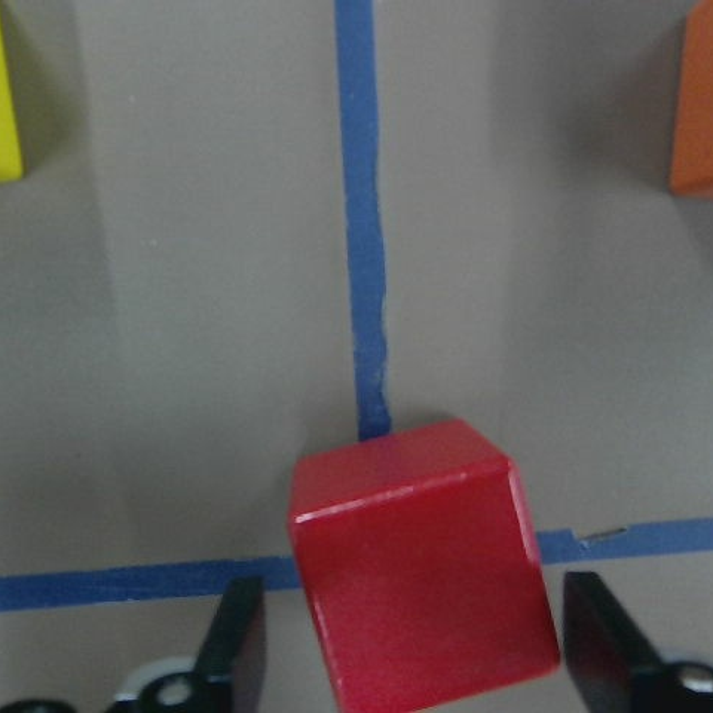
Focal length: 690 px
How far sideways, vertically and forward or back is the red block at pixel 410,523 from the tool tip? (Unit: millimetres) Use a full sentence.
Expressed in the hand's own frame, the displacement to the red block at pixel 410,523 is 1 mm to the left, 25 mm up and 14 mm back.
